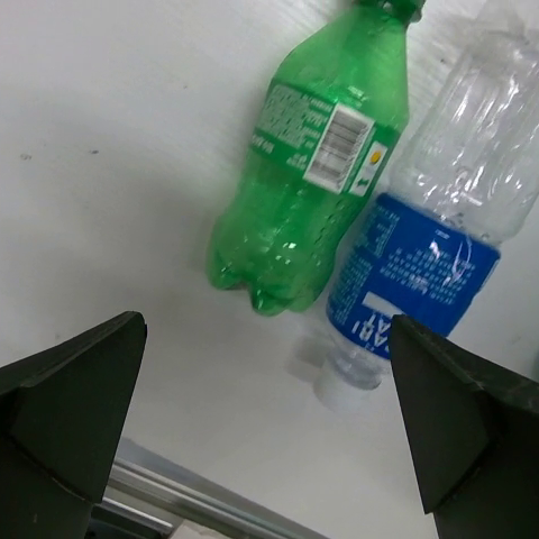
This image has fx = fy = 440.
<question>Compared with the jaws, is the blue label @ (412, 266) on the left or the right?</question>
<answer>right</answer>
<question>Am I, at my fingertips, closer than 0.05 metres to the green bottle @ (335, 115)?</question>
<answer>nope</answer>
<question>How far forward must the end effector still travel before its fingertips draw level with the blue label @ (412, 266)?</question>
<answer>0.044 metres</answer>
